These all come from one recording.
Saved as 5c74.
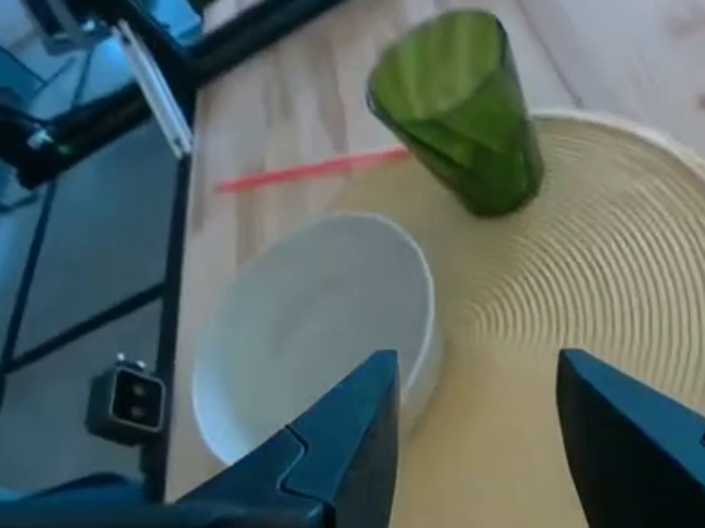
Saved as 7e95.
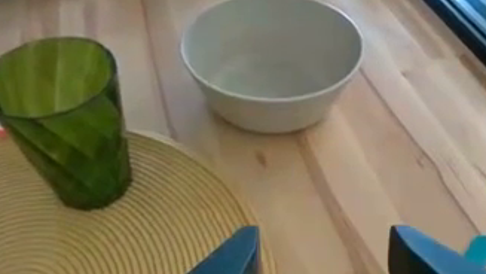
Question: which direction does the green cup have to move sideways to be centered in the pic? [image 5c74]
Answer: Left

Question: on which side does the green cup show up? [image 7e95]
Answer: Left

